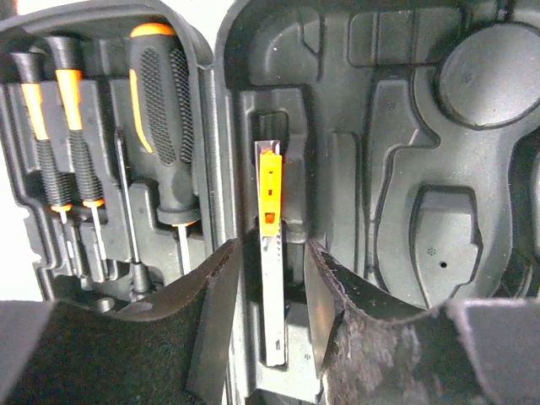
Which vertical edge of the picture, left or right, is nearest to the black tool case located at [398, 105]? right
If the camera pans steadily, which direction, right or left, makes the black tool case located at [398, 105] drop out of view soonest? left
